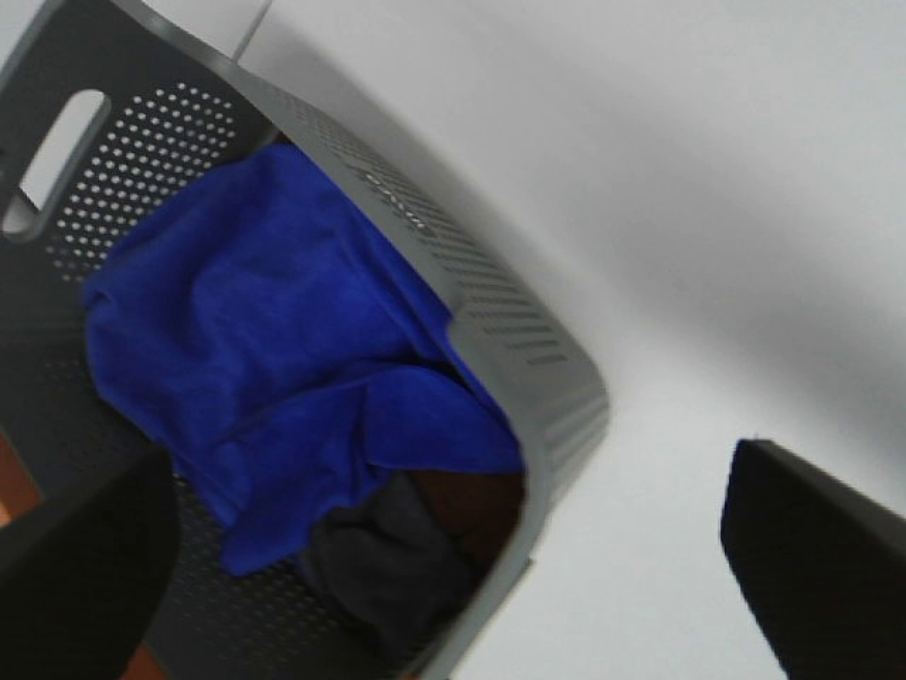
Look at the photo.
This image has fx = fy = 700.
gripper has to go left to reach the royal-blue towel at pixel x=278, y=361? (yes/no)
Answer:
Yes.
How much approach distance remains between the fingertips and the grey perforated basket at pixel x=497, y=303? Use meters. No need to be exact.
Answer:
0.25 meters.
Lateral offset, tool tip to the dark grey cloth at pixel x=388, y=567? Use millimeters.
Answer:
34 millimeters left.
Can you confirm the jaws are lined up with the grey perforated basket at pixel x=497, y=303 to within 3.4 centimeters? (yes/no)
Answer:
No.
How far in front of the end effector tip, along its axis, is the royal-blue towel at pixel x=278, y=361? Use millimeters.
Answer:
317 millimeters.
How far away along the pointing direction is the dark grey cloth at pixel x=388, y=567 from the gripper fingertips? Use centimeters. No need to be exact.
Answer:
24 centimeters.
